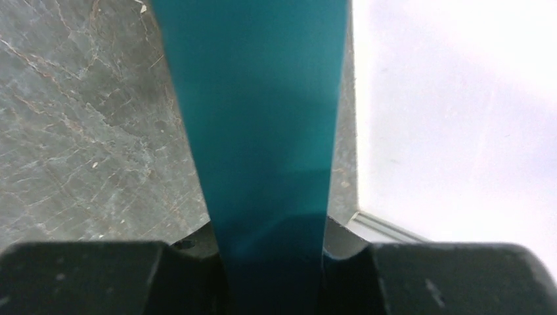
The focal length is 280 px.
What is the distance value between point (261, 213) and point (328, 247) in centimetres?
2.1

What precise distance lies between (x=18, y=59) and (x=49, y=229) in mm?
149

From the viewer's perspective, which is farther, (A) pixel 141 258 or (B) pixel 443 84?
(B) pixel 443 84

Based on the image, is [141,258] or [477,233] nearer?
[141,258]

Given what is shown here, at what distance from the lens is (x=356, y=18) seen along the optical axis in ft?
1.777

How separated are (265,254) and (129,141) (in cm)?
26.5

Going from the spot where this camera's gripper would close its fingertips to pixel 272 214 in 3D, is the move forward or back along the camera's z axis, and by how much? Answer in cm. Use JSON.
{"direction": "back", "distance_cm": 8.8}

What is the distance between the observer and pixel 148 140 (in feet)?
0.980

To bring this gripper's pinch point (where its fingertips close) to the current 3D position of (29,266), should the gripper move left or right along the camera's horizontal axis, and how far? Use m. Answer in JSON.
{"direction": "left", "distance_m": 0.027}

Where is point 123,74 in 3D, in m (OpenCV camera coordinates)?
(-0.144, -0.079, 0.265)

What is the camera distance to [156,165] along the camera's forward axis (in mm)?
313

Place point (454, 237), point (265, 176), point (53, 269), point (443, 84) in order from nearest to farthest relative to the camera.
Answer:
point (53, 269) → point (265, 176) → point (443, 84) → point (454, 237)

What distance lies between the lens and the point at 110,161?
277 millimetres

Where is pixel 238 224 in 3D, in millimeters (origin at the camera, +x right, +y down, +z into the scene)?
(-9, 15, 63)

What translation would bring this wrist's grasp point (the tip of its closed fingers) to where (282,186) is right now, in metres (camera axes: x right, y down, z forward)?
(0.003, -0.011, -0.091)

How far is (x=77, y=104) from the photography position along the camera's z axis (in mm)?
245

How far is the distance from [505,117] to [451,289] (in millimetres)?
564

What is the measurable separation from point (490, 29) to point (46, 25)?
21.34 inches

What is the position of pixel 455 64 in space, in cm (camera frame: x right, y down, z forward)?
(29.9, -15.8, 47.3)

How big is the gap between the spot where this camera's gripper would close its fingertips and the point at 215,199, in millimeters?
91

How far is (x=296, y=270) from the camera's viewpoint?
0.231 ft

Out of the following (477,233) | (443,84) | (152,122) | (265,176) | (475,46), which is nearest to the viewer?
(265,176)

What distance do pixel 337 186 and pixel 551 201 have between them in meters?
0.369

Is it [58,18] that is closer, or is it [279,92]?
[279,92]

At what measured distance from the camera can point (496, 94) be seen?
1.489 ft

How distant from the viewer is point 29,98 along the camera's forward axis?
0.221 m

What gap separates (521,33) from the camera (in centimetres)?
39.8
